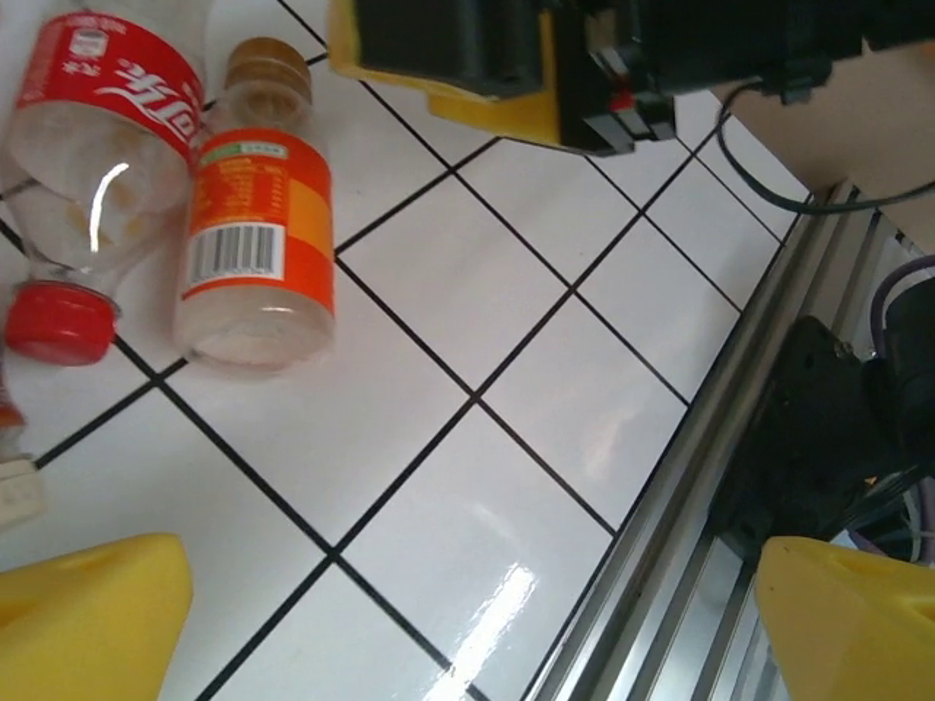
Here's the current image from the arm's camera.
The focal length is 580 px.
In photo terms, if a rope tied to the gold-labelled bottle at <254, 305> is pulled leftwards, does the gold-labelled bottle at <254, 305> move toward the centre or away from the centre? Away from the centre.
From which side should air be blown at the gold-labelled bottle at <254, 305> to move it away from the photo's middle, right or left? Right.
